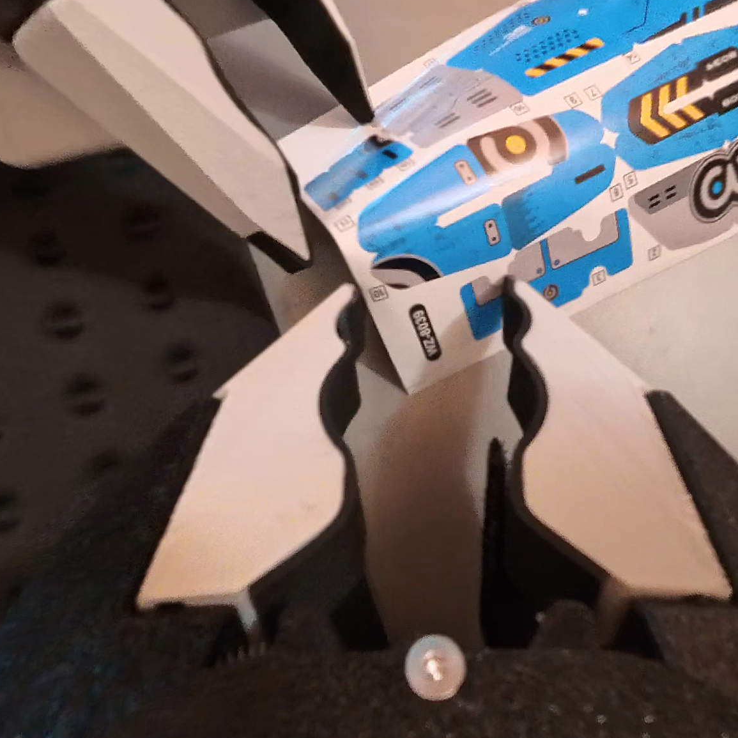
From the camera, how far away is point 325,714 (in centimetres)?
5.1

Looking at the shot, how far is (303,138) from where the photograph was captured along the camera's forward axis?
17.6cm

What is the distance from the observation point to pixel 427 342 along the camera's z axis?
15.6 cm

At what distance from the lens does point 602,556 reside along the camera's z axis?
0.06 m

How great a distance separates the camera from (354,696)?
52 mm

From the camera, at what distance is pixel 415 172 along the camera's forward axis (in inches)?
5.67

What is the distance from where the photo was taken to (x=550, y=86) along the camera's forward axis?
142 mm

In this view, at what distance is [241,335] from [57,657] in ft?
0.32

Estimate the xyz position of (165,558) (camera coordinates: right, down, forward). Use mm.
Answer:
(-25, 24, 72)

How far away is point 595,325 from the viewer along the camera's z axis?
0.16m

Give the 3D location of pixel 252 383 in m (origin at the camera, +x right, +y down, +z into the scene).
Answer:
(-0.020, 0.002, 0.100)

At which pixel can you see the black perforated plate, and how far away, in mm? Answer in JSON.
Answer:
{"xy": [27, 322], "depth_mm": 151}
